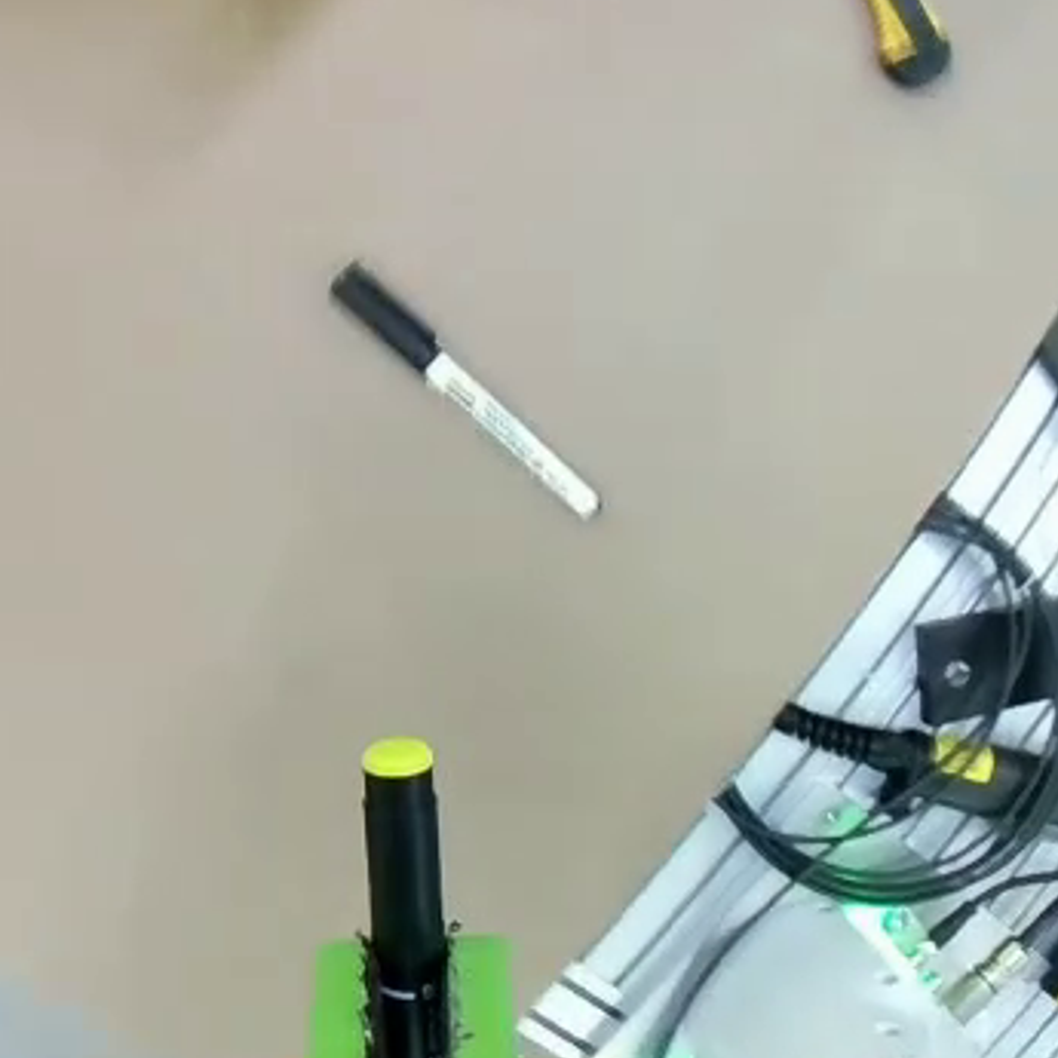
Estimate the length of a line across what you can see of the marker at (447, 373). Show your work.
Physical size ≈ 14.0 cm
Endpoints: (339, 273), (596, 510)
Size in the image = √((596 − 339)² + (510 − 273)²) = 350 px
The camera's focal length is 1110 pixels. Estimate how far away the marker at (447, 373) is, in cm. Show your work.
Distance from the camera = focal length × physical size / size in the image = 1110 × 14.0 / 350 = 44.4 cm
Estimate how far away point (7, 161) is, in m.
0.411
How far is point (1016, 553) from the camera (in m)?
0.585
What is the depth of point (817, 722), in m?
0.596
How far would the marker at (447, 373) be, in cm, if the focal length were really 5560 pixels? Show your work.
Distance from the camera = focal length × physical size / size in the image = 5560 × 14.0 / 350 = 222.4 cm
